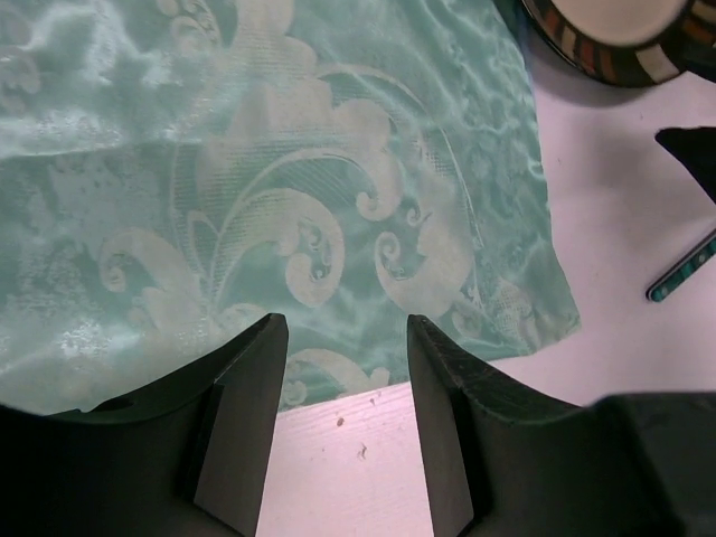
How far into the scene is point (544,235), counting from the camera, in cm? Approximately 31.8 centimeters
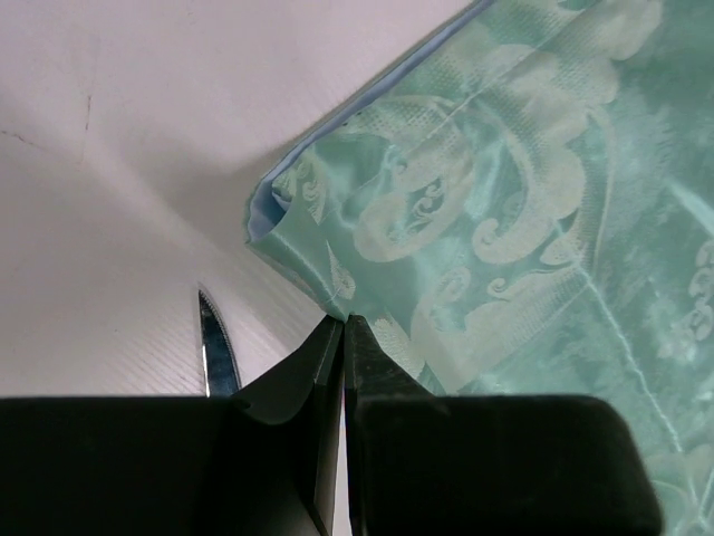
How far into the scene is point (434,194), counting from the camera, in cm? Approximately 19.8 centimeters
